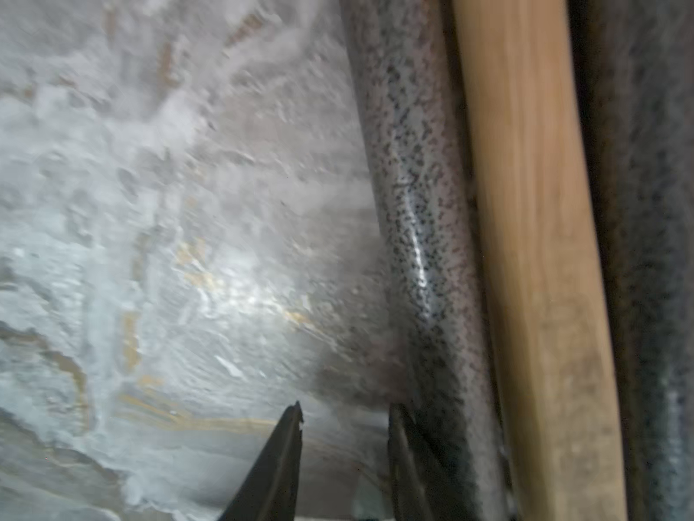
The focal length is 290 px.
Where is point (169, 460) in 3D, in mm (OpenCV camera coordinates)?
(-72, 76, 120)

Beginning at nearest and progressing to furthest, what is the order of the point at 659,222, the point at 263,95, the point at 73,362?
the point at 659,222, the point at 263,95, the point at 73,362

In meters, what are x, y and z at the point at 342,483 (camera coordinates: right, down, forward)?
(-0.002, 0.083, 0.117)

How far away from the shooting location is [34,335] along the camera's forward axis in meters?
0.112

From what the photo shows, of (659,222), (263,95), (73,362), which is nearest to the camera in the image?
(659,222)

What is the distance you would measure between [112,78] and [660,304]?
159 millimetres

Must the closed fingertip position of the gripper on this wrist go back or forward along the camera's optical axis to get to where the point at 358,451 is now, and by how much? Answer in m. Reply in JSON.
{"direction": "forward", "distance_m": 0.018}

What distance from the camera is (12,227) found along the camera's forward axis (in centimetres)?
10.4

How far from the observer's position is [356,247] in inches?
3.86

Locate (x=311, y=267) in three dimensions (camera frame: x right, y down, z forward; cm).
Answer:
(-1.2, 0.2, 10.0)

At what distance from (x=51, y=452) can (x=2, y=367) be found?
0.038 metres

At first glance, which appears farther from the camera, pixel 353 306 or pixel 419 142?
pixel 353 306

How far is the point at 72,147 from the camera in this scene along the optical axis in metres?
0.097

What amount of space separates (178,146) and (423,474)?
0.368ft

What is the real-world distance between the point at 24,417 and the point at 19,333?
0.035 meters

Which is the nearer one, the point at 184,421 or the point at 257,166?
the point at 257,166

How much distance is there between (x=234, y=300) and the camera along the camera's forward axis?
10.4 centimetres

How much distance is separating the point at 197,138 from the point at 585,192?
0.108m

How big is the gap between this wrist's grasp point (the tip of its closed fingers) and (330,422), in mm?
19

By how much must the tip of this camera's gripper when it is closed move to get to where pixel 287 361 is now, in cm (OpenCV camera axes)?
(-2.3, -1.5, 1.2)

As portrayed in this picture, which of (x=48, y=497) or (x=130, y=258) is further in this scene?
(x=48, y=497)

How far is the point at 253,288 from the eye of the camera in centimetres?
10.3

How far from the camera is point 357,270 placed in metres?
0.100

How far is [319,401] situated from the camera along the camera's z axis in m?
0.110

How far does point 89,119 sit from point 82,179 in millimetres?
19

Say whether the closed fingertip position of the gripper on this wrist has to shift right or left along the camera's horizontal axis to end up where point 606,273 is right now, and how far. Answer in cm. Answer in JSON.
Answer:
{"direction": "right", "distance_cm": 5.9}

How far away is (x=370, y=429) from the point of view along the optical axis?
0.112 metres
